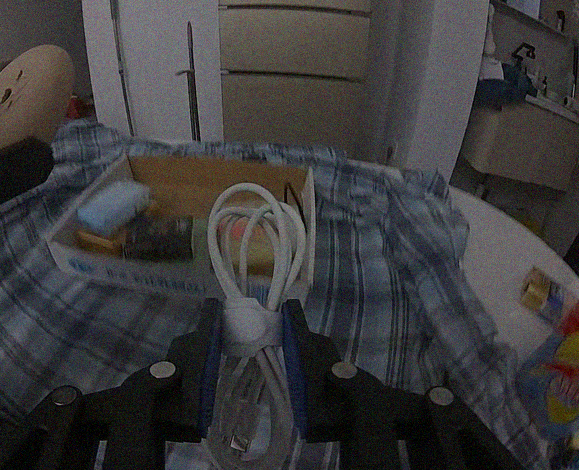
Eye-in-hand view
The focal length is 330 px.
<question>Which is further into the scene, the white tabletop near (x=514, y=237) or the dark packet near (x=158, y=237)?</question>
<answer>The white tabletop</answer>
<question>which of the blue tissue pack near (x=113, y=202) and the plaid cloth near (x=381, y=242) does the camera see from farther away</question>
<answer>The plaid cloth</answer>
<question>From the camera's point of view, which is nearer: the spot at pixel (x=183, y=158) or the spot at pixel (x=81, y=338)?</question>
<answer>The spot at pixel (x=81, y=338)</answer>
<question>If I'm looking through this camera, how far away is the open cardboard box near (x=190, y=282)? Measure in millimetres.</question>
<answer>245 millimeters</answer>
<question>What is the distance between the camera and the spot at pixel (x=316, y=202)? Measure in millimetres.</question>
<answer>397 millimeters</answer>
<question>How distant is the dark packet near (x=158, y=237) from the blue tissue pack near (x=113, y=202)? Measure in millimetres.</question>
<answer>64 millimeters</answer>
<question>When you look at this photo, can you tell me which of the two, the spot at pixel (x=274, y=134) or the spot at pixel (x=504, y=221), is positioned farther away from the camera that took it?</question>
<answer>The spot at pixel (x=274, y=134)</answer>
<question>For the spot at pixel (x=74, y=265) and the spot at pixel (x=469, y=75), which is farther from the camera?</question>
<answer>The spot at pixel (x=469, y=75)</answer>
